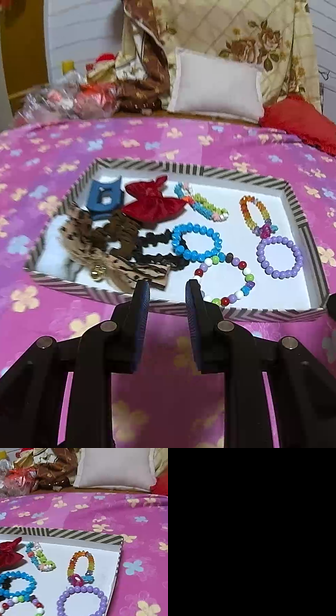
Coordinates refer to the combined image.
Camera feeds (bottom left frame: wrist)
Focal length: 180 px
How far into the scene is point [113, 605], counting from the camera?
A) 9 inches
B) 5 inches
-> A) 9 inches
How far are point [77, 554] and the red bow located at [1, 556] from each other? (Unit: inches) A rough figure will do.
-> 5 inches.
How much more distant from the viewpoint is point [109, 476] than point [77, 554]?
A) 20 inches
B) 11 inches
C) 62 inches
D) 35 inches
-> A) 20 inches
How do the red bow located at [1, 556] and point [38, 601] compare, which is closer to the camera?
A) the red bow located at [1, 556]
B) point [38, 601]
-> B) point [38, 601]
What's the camera's distance to point [135, 597]?
A) 4 inches
B) 9 inches
-> B) 9 inches
Distance of point [38, 601] relative to point [113, 605]?
A) 9 inches
B) 18 inches
C) 37 inches
D) 4 inches
-> D) 4 inches
Of point [48, 604] and point [78, 498], which sits deeper in the scene?
A) point [78, 498]
B) point [48, 604]
-> A) point [78, 498]
